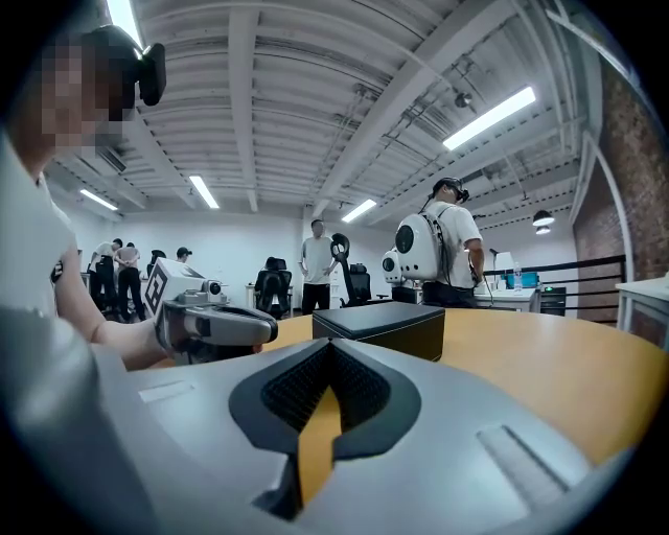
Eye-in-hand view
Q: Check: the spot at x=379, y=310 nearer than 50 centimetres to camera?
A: yes
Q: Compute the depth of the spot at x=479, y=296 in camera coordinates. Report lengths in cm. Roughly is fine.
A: 83 centimetres
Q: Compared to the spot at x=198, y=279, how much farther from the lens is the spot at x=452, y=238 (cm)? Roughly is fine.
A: 67 centimetres
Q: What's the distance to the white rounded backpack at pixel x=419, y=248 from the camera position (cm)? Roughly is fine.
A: 87 centimetres
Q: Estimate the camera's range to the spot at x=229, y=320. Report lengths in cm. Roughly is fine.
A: 14 centimetres
